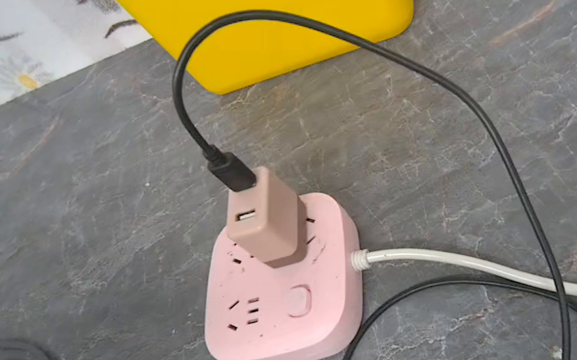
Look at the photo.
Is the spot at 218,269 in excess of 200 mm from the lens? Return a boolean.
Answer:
True
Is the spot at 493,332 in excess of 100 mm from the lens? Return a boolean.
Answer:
True
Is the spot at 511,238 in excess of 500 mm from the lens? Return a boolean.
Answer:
False
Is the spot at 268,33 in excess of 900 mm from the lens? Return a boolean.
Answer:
False
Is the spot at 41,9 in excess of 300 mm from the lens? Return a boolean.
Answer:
True
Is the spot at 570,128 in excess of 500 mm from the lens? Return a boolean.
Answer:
False
